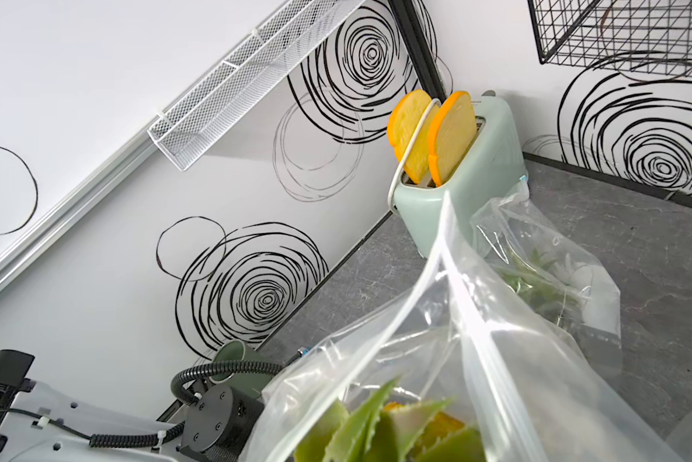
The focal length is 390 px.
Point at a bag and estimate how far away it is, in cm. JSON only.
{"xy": [560, 280], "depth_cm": 42.0}
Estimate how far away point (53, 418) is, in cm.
31.8
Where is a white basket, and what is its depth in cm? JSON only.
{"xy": [268, 53], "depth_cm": 60.3}
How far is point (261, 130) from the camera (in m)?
0.696
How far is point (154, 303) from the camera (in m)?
0.708
